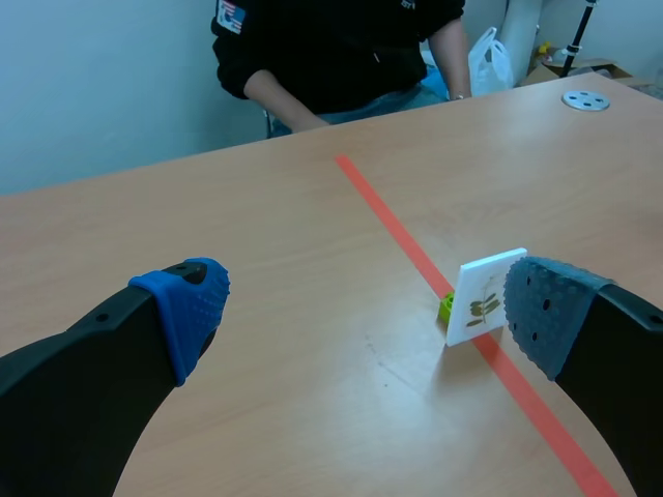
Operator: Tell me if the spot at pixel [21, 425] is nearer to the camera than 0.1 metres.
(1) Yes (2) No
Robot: 1
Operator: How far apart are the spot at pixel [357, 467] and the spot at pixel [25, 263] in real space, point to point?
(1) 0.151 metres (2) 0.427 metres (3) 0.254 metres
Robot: 2
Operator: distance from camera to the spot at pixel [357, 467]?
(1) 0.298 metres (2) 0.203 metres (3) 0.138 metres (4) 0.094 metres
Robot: 1
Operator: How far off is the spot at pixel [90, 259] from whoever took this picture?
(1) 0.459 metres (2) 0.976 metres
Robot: 1
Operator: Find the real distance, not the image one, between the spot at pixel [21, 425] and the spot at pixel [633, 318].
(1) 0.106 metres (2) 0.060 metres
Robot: 1
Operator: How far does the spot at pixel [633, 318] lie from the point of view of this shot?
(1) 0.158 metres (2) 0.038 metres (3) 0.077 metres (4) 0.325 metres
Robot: 3
